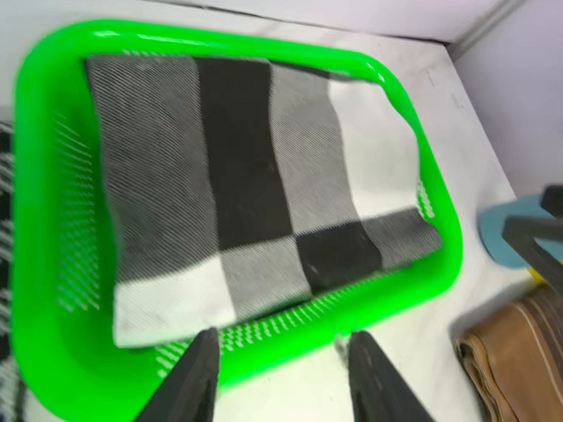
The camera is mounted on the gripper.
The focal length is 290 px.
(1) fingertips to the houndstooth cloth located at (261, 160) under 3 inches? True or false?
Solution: False
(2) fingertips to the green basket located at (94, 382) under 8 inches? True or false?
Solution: True
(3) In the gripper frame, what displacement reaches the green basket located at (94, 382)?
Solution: 4.4 inches left, 3.2 inches down, 1.4 inches forward
